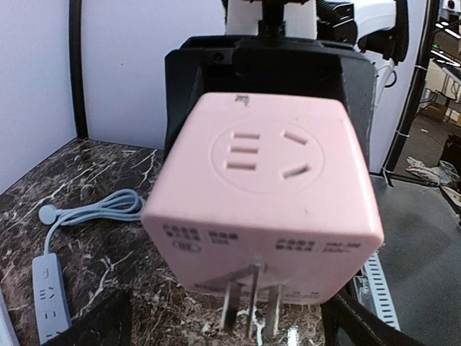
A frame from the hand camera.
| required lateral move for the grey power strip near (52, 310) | Left. |
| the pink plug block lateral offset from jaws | 7 millimetres to the right. |
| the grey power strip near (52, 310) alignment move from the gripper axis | 222 millimetres to the left, then 164 millimetres down. |
